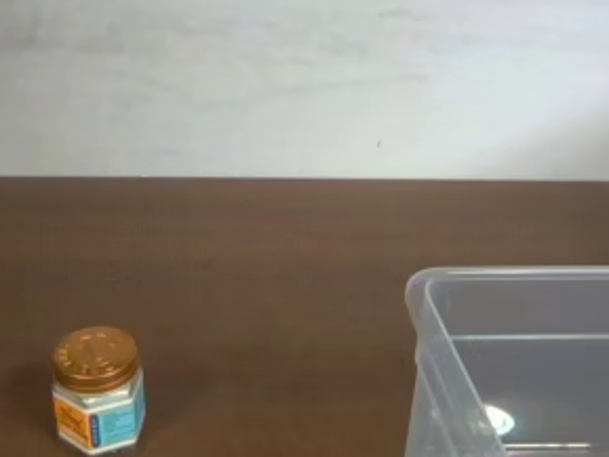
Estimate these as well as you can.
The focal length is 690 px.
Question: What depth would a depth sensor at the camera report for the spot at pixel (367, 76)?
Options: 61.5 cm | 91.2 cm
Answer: 61.5 cm

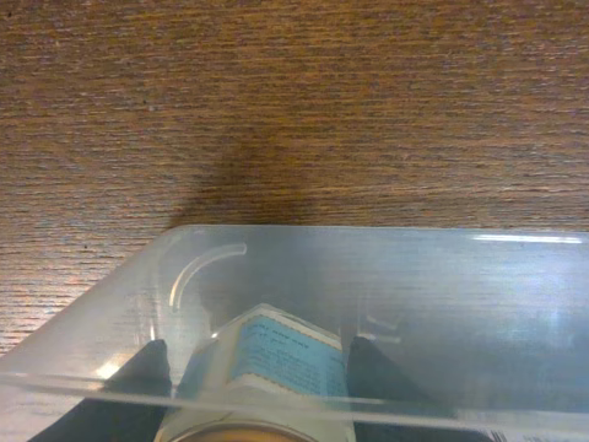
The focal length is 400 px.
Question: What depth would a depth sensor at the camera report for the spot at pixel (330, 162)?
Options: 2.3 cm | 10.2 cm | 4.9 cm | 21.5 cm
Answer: 10.2 cm

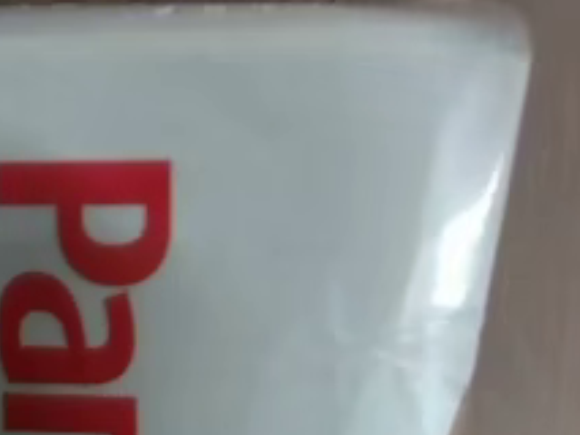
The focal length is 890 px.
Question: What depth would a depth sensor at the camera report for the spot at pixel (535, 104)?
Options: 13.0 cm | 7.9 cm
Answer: 13.0 cm

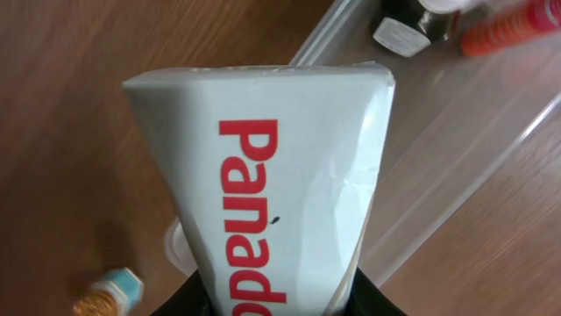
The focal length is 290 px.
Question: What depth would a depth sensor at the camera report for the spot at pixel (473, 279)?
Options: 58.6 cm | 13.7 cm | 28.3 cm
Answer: 28.3 cm

